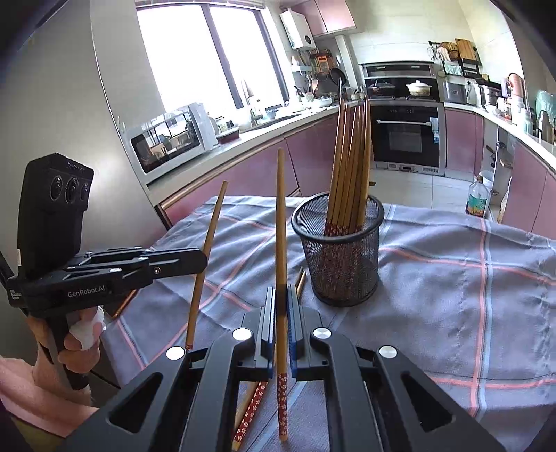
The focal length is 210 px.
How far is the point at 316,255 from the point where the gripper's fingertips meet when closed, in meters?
0.075

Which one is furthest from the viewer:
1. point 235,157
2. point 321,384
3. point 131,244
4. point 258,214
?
point 235,157

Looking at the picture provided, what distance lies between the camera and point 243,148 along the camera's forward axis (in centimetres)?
83.3

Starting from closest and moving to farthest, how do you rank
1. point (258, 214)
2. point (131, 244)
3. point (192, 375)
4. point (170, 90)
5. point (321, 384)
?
point (192, 375) < point (321, 384) < point (258, 214) < point (131, 244) < point (170, 90)

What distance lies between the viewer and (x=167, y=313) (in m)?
0.278

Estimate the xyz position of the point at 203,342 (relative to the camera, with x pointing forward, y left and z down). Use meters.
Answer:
(0.226, 0.091, 0.123)

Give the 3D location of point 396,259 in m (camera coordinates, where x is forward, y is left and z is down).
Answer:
(0.244, -0.150, 0.023)

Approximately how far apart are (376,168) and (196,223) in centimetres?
225.9

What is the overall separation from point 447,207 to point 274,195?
142.4cm

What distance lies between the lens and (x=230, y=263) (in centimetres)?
33.0

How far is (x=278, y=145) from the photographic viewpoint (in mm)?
994

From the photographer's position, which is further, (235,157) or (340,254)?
(235,157)

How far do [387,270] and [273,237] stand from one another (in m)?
0.187

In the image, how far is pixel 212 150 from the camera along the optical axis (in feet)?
3.041

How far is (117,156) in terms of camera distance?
397 millimetres

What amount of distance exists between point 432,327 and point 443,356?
35 millimetres

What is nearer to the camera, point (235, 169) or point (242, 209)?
point (242, 209)

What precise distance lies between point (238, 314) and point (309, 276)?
0.102 meters

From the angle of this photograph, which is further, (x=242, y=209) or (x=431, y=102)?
(x=431, y=102)

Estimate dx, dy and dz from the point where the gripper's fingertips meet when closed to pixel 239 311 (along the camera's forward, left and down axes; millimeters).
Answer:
(124, 51, 52)

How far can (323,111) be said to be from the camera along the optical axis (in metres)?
1.261

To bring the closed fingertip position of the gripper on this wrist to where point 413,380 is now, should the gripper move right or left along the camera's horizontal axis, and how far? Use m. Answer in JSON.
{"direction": "right", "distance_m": 0.044}

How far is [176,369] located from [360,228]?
19.5cm

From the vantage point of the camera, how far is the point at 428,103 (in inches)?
51.70

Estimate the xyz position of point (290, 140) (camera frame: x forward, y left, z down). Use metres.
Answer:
(1.064, -0.061, -0.541)

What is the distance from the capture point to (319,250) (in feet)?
0.606

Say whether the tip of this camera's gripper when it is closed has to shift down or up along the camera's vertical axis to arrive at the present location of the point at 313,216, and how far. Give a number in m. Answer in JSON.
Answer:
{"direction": "up", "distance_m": 0.063}
